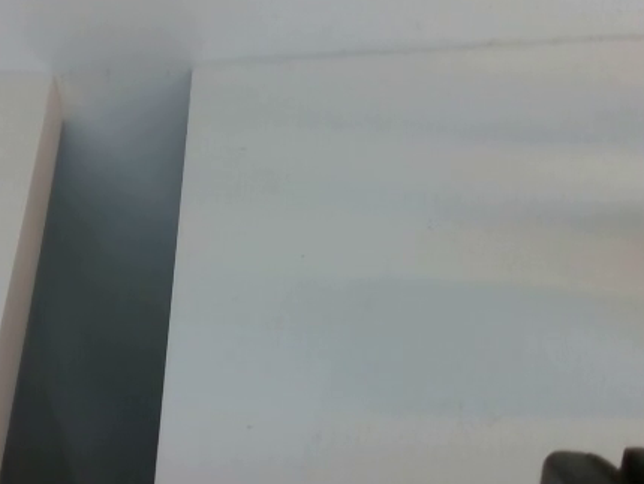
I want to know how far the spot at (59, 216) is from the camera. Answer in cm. Estimated at 67.3 centimeters.
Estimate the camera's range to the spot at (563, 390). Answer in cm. The camera is 36.3 centimeters from the spot at (563, 390).
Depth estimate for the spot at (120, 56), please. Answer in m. I'd say 0.604 meters.
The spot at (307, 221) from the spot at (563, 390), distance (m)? About 0.161 meters.
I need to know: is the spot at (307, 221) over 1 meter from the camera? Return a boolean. false
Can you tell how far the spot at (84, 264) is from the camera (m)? 0.699 meters from the camera.
